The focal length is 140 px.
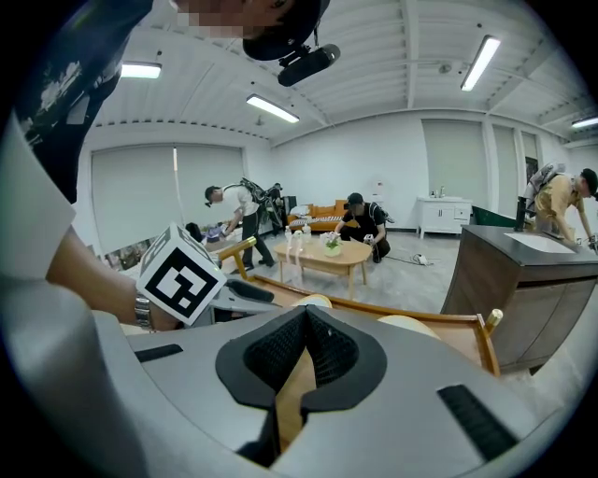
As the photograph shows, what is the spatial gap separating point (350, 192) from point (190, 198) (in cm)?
360.4

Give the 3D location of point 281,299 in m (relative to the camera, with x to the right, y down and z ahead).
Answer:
(-0.065, 0.167, 0.365)

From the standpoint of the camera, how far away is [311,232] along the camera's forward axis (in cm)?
350.8

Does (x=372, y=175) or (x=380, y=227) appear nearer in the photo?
(x=380, y=227)

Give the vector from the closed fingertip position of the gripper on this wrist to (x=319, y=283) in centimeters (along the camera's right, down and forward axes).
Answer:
(16.2, 45.3, 142.7)

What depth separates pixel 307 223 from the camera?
132.18 inches

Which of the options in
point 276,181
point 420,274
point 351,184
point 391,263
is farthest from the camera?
point 276,181

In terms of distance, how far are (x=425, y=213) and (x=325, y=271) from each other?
2.394 meters

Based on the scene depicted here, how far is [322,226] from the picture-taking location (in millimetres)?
3148

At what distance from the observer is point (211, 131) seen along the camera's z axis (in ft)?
7.672

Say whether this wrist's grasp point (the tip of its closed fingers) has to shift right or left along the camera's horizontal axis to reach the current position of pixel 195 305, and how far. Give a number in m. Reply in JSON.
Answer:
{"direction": "left", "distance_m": 0.096}

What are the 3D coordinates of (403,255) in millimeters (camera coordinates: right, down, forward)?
(1444, 251, 1829)

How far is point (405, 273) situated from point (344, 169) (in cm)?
261.2

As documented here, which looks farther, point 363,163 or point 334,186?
point 334,186

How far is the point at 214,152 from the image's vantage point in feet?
8.808

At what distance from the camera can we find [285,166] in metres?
3.832

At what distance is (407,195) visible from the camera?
250.4cm

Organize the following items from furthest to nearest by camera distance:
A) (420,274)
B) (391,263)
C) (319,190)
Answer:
(319,190), (391,263), (420,274)

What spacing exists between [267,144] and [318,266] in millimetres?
4164

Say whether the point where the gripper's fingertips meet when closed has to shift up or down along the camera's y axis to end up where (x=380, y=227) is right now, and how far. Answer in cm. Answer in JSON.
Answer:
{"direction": "up", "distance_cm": 18.2}

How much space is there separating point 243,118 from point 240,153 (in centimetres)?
107.0

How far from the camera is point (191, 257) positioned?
4.09 inches

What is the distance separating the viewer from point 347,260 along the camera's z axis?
1.016 m

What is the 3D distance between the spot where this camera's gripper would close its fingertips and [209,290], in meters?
0.084

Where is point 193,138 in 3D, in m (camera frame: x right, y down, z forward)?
(-2.326, -2.087, 2.105)

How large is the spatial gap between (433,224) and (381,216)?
159.1 centimetres

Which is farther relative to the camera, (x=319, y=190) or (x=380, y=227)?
(x=319, y=190)
